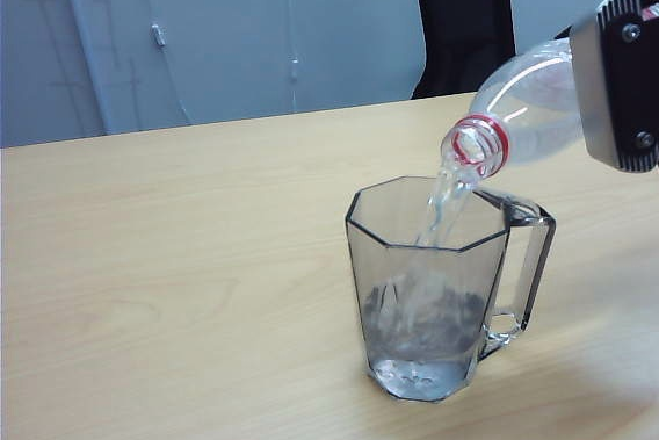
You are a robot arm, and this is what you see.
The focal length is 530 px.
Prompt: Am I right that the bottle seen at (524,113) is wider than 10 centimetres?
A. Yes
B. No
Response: B.

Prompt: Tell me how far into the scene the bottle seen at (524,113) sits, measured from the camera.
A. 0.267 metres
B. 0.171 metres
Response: A.

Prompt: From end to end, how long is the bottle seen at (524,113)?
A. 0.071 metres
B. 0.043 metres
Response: A.

